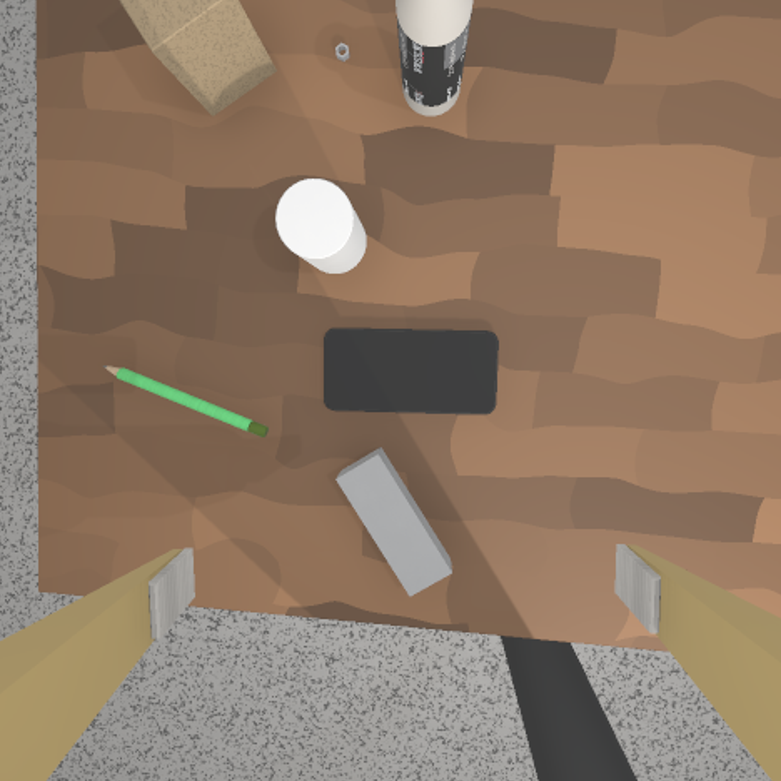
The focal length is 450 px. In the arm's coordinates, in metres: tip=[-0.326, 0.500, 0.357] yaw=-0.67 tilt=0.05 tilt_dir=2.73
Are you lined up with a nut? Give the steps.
Nut: at (342, 47)
Where the gripper would land: (418, 404)
Error right in the picture ≈ -0.057 m
Error up in the picture ≈ 0.280 m
Picture right, in the arm's axes = (cos(yaw), sin(yaw)) = (cos(-0.67), sin(-0.67)) = (0.784, -0.621)
Picture up, in the arm's axes = (-sin(yaw), cos(yaw)) = (0.621, 0.784)
Move = error right × picture right + error up × picture up = -0.057 × (0.784, -0.621) + 0.280 × (0.621, 0.784) = (0.129, 0.255) m
Goal = tip + move = (-0.326, 0.500) + (0.129, 0.255) = (-0.197, 0.755) m
Distance to move = √(0.129² + 0.255²) = 0.286 m
Lined up (within 0.02 m)? 0.286 ≥ 0.02, so no
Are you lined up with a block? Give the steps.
Block: at (394, 521)
Where the gripper would land: (418, 404)
Error right in the picture ≈ -0.019 m
Error up in the picture ≈ -0.092 m
Picture right, in the arm's axes = (cos(yaw), sin(yaw)) = (cos(-0.67), sin(-0.67)) = (0.784, -0.621)
Picture up, in the arm's axes = (-sin(yaw), cos(yaw)) = (0.621, 0.784)
Move = error right × picture right + error up × picture up = -0.019 × (0.784, -0.621) + (-0.092) × (0.621, 0.784) = (-0.072, -0.060) m
Goal = tip + move = (-0.326, 0.500) + (-0.072, -0.060) = (-0.398, 0.440) m
Distance to move = √((-0.072)² + (-0.060)²) = 0.094 m
Lined up (within 0.02 m)? 0.094 ≥ 0.02, so no
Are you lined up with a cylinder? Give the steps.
Cylinder: at (321, 226)
Where the gripper would land: (418, 404)
Error right in the picture ≈ -0.063 m
Error up in the picture ≈ 0.128 m
Picture right, in the arm's axes = (cos(yaw), sin(yaw)) = (cos(-0.67), sin(-0.67)) = (0.784, -0.621)
Picture up, in the arm's axes = (-sin(yaw), cos(yaw)) = (0.621, 0.784)
Move = error right × picture right + error up × picture up = -0.063 × (0.784, -0.621) + 0.128 × (0.621, 0.784) = (0.030, 0.139) m
Goal = tip + move = (-0.326, 0.500) + (0.030, 0.139) = (-0.296, 0.639) m
Distance to move = √(0.030² + 0.139²) = 0.142 m
Lined up (within 0.02 m)? 0.142 ≥ 0.02, so no
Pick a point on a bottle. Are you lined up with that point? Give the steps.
Bottle: at (434, 10)
Where the gripper would land: (418, 404)
Error right in the picture ≈ 0.011 m
Error up in the picture ≈ 0.233 m
Picture right, in the arm's axes = (cos(yaw), sin(yaw)) = (cos(-0.67), sin(-0.67)) = (0.784, -0.621)
Picture up, in the arm's axes = (-sin(yaw), cos(yaw)) = (0.621, 0.784)
Move = error right × picture right + error up × picture up = 0.011 × (0.784, -0.621) + 0.233 × (0.621, 0.784) = (0.153, 0.176) m
Goal = tip + move = (-0.326, 0.500) + (0.153, 0.176) = (-0.173, 0.676) m
Distance to move = √(0.153² + 0.176²) = 0.233 m
Lined up (within 0.02 m)? 0.233 ≥ 0.02, so no
